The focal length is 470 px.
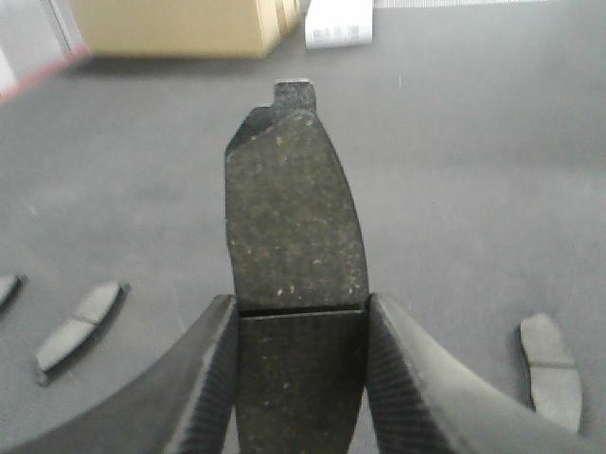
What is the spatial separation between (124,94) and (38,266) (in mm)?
487

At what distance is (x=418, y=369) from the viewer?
0.282ft

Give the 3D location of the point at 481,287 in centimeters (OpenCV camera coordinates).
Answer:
(16.3, 6.9, 43.0)

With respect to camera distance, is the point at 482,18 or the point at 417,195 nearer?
the point at 417,195

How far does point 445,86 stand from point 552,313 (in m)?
0.475

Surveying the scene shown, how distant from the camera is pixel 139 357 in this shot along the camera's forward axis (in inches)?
16.37

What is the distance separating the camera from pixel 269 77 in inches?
35.30

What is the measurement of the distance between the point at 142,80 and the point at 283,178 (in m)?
0.944

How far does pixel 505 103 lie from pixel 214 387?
714 millimetres

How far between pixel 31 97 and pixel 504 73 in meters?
0.906

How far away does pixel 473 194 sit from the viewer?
21.19 inches

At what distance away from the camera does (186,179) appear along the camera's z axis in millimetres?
640

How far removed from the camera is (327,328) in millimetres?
118

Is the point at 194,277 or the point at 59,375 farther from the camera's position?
the point at 194,277

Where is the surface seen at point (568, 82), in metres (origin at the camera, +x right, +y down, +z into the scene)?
(0.408, -0.199, 0.728)

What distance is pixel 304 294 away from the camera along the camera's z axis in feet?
0.386

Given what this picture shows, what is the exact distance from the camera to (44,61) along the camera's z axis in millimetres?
1143

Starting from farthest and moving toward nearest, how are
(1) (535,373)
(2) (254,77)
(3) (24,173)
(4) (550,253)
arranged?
(2) (254,77), (3) (24,173), (4) (550,253), (1) (535,373)

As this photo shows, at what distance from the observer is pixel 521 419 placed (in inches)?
2.78

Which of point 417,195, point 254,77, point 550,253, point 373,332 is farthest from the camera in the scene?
point 254,77

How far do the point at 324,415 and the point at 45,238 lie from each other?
1.801 ft

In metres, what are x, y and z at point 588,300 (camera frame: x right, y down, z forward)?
(0.244, 0.076, 0.404)

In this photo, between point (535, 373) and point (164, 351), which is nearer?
point (535, 373)
